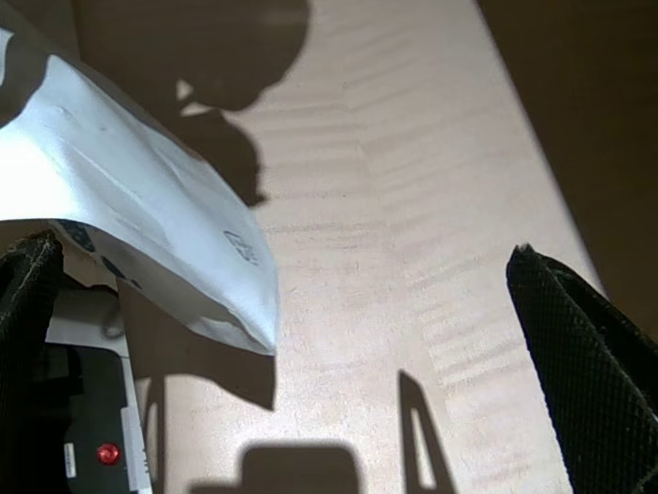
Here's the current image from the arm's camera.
The estimated depth of the point at column 610, row 179 from the camera is 11.8 in.
Measured from the camera, the point at column 301, row 156 is 11.6 in away.
Measured point to point, the point at column 366, row 291 and the point at column 301, row 156 are 2.9 in apart.
The vector from the point at column 291, row 350 to the point at column 157, row 359 has a length of 2.3 in.
In this photo, of the point at column 291, row 350 and the point at column 243, row 98, the more distant one is the point at column 243, row 98.
The 3D distance between the point at column 243, row 98 and the point at column 215, row 312 comes to 7.2 in.
